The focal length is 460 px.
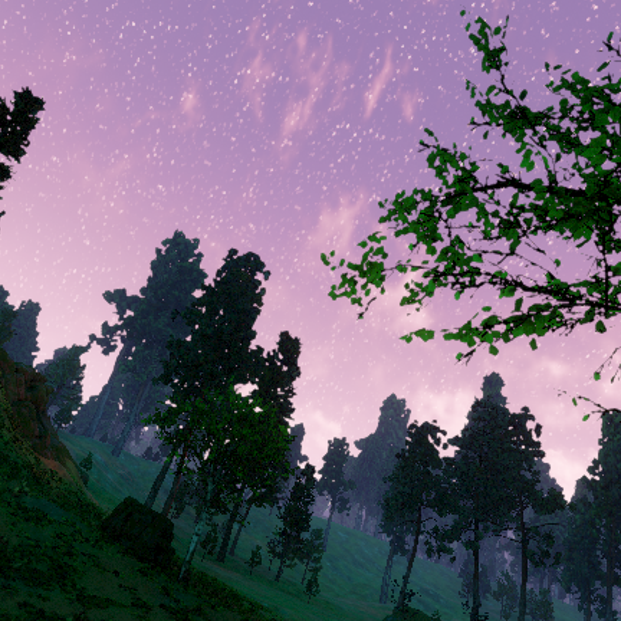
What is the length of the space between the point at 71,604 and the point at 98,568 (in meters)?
4.13

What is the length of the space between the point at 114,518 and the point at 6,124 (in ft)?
96.2

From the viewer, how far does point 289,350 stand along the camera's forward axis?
68.7 m

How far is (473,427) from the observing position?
77483 millimetres

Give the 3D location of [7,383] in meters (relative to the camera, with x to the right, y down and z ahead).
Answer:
(-21.47, 5.19, 30.06)

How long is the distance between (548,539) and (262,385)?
1818 inches

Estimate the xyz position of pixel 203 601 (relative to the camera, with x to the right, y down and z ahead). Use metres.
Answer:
(-4.95, 13.34, 19.63)

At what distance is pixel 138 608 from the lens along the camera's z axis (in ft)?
48.6

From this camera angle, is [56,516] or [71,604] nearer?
[71,604]

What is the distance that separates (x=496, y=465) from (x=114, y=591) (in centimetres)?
6988

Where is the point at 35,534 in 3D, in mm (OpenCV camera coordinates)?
(-10579, 8590, 15975)

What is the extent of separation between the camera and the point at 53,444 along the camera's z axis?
33522 mm

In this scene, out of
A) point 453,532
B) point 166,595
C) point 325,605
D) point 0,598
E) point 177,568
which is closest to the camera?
point 0,598

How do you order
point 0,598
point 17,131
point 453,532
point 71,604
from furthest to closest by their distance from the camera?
1. point 453,532
2. point 17,131
3. point 71,604
4. point 0,598

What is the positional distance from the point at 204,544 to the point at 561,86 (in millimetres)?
49523

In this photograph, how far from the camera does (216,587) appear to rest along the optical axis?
29.5m

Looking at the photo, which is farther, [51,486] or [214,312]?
[214,312]

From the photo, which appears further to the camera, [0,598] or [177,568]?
[177,568]

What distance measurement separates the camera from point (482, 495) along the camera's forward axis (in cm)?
7336

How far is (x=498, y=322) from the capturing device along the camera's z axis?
8.40m

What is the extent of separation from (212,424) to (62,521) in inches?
301

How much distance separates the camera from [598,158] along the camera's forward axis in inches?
208

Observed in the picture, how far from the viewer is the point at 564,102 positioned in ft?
25.0
